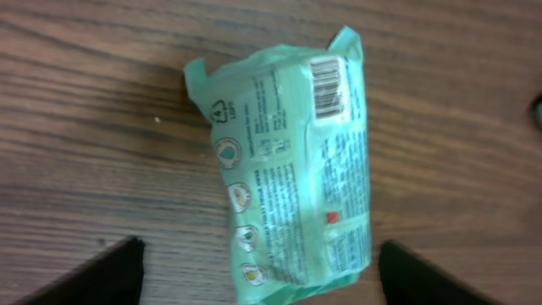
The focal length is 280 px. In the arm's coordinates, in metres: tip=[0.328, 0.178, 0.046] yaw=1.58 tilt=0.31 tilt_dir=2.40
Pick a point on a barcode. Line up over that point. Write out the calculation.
Barcode: pixel (326, 69)
Where the gripper would land: (256, 221)
Error right in the image: about 0.030 m
Error up in the image: about 0.064 m
Image right, in the arm's axes = (cos(yaw), sin(yaw)) = (cos(1.58), sin(1.58)) = (-0.009, 1.000)
Image up, in the arm's axes = (-sin(yaw), cos(yaw)) = (-1.000, -0.009)
Move = error right * image right + error up * image up = 0.030 * (-0.009, 1.000) + 0.064 * (-1.000, -0.009) = (-0.064, 0.029) m
Target = tip + move = (0.328, 0.178) + (-0.064, 0.029) = (0.264, 0.207) m
Length of the move = sqrt((-0.064)^2 + 0.029^2) = 0.070 m
Lined up already (within 0.02 m)? 0.070 >= 0.02, so no
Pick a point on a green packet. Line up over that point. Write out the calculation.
Green packet: pixel (279, 101)
Where the gripper would land: (256, 221)
Error right in the image: about 0.009 m
Error up in the image: about 0.051 m
Image right, in the arm's axes = (cos(yaw), sin(yaw)) = (cos(1.58), sin(1.58)) = (-0.009, 1.000)
Image up, in the arm's axes = (-sin(yaw), cos(yaw)) = (-1.000, -0.009)
Move = error right * image right + error up * image up = 0.009 * (-0.009, 1.000) + 0.051 * (-1.000, -0.009) = (-0.051, 0.009) m
Target = tip + move = (0.328, 0.178) + (-0.051, 0.009) = (0.277, 0.187) m
Length of the move = sqrt((-0.051)^2 + 0.009^2) = 0.052 m
Lined up already (within 0.02 m)? 0.052 >= 0.02, so no
